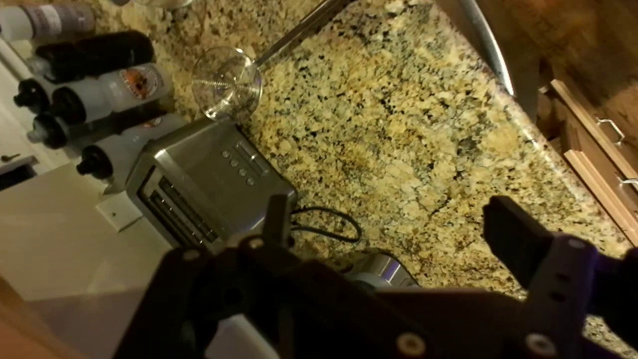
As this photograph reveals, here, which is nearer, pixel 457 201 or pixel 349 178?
pixel 457 201

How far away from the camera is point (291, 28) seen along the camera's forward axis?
612 millimetres

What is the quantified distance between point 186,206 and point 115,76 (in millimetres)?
290

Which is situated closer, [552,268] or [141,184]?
[552,268]

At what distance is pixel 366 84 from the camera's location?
1.960 feet

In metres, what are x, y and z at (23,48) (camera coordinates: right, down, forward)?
(-0.616, -0.272, 0.756)

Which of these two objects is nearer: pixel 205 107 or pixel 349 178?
pixel 349 178

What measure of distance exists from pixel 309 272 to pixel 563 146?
0.619m

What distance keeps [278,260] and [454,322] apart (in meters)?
0.050

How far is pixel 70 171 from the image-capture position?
0.733 m

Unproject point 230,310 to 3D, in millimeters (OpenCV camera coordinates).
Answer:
(-29, 41, 116)

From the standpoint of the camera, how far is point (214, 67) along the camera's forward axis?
725mm

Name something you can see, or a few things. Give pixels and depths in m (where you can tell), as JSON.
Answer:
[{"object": "clear glass", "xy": [227, 84]}, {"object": "toaster", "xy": [215, 180], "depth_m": 0.651}]

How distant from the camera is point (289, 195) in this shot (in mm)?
754

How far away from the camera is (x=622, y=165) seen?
2.992ft

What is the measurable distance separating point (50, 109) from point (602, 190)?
0.911 meters

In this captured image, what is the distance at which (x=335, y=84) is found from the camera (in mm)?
623

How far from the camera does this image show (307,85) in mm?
649
